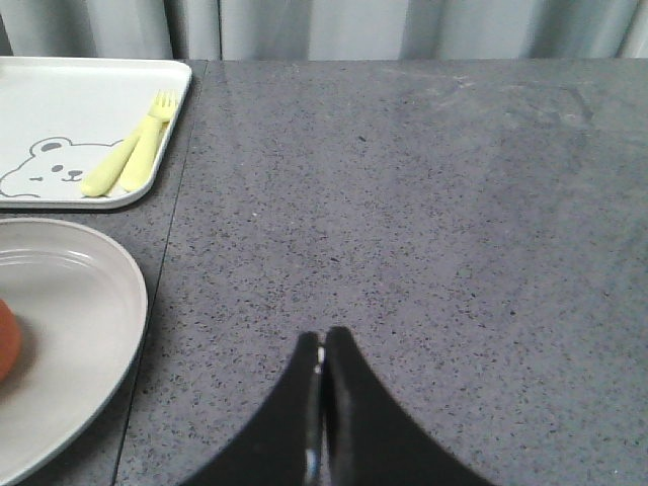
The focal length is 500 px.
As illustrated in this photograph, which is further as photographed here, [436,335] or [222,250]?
[222,250]

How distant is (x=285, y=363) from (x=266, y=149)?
0.242 metres

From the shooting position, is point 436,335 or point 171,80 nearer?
point 436,335

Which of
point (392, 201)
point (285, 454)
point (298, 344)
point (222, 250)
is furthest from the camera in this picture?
point (392, 201)

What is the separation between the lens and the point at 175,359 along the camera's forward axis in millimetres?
302

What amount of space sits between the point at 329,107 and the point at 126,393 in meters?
0.372

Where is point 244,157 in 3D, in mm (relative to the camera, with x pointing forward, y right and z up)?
(470, -72, 70)

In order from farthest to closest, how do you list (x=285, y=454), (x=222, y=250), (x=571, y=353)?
(x=222, y=250) → (x=571, y=353) → (x=285, y=454)

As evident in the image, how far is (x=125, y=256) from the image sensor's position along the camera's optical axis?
1.062ft

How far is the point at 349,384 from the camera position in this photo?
8.7 cm

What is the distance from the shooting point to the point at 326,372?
92mm

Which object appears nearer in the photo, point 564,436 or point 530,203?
point 564,436

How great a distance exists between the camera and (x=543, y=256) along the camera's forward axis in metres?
0.384

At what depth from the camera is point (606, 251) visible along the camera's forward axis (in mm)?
390

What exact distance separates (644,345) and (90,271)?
1.213 ft

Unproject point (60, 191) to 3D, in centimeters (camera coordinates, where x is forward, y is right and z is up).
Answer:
(41.3, -21.4, 3.2)

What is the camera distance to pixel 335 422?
0.270 feet

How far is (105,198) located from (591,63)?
629mm

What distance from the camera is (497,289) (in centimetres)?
35.6

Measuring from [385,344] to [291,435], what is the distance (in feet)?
0.825

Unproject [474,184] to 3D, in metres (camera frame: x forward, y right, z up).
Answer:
(0.452, 0.139, 0.042)

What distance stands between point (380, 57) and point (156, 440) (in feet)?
1.812

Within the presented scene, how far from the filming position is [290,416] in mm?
78
